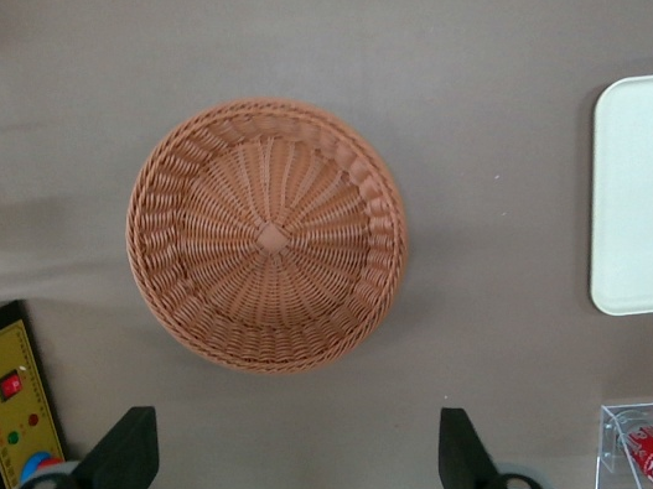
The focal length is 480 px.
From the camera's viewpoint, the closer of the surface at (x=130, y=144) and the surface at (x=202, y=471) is the surface at (x=130, y=144).
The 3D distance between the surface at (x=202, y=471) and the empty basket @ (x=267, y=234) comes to 33 cm.
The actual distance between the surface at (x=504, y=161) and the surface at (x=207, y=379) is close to 44 cm.
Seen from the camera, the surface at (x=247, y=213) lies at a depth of 54 cm.
